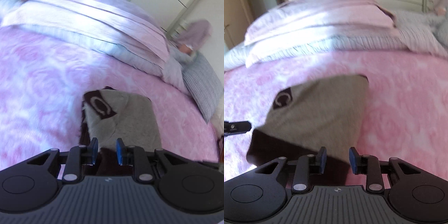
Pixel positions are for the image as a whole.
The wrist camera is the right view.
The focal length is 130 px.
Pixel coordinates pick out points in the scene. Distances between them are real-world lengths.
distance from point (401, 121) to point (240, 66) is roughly 1.056 metres
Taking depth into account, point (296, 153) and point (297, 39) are 0.513 metres apart.
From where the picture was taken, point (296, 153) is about 0.204 metres away.
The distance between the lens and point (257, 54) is 0.544 metres.
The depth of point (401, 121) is 0.271 metres.
